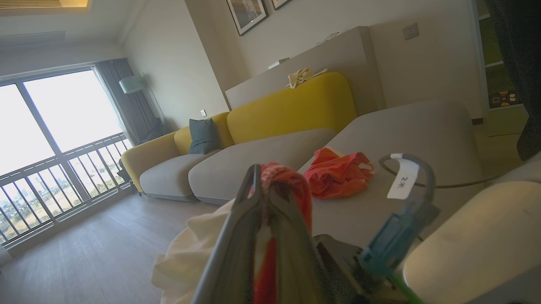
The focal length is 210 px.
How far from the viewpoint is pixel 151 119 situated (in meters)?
3.349

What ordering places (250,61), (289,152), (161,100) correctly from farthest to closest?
(161,100) > (250,61) > (289,152)

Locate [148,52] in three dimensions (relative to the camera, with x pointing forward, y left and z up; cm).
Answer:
(277.4, 163.1, 133.5)

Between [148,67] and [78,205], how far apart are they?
2099 millimetres

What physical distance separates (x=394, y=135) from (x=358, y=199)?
406 mm

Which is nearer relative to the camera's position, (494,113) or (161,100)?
(494,113)

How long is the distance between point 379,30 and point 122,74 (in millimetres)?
3462

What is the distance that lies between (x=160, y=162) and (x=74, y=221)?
1.405 meters

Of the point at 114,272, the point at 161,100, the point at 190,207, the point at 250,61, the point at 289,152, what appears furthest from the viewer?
the point at 161,100

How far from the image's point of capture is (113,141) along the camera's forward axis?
310.0 cm

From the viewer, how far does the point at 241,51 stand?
2171 mm

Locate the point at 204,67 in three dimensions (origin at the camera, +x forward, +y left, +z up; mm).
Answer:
(2240, 707, 897)

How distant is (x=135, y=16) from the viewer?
103.50 inches

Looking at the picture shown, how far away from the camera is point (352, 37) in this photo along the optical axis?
4.326 ft

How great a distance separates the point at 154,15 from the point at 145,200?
7.225 ft

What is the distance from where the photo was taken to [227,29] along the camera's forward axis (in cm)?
215.7

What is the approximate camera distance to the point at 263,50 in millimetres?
2018

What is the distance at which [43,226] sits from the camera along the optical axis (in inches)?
99.03

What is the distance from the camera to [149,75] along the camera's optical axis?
2981 millimetres

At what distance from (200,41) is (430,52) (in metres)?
1.968

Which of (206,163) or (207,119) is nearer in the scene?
(206,163)

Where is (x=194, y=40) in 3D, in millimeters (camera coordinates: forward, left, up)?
(2174, 801, 1169)
